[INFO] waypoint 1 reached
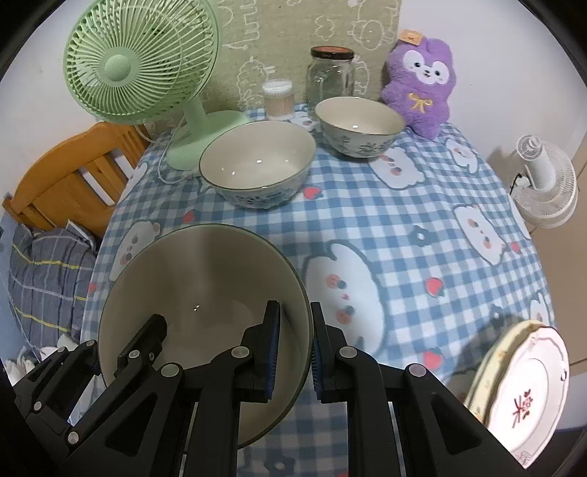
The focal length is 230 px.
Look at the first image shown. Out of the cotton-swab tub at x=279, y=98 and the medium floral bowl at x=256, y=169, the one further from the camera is the cotton-swab tub.
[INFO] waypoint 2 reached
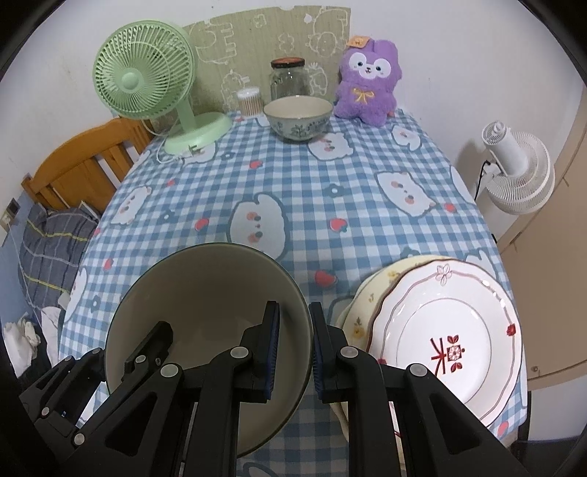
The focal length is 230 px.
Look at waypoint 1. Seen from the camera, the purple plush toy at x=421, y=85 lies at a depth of 10 inches.
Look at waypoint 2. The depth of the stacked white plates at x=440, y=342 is 7 inches.
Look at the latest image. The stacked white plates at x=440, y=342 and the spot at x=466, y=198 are 11 inches apart.
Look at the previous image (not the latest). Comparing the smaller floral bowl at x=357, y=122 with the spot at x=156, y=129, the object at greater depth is the spot at x=156, y=129.
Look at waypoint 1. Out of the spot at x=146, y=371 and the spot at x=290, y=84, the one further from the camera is the spot at x=290, y=84.
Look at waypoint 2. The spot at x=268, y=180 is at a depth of 13 inches.
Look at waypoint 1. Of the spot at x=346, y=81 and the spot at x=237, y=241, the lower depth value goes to the spot at x=237, y=241.
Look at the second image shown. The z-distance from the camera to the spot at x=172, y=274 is 5 inches.
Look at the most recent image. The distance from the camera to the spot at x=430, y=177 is 13 inches.
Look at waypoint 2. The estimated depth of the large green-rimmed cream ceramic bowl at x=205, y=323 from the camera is 6 inches.
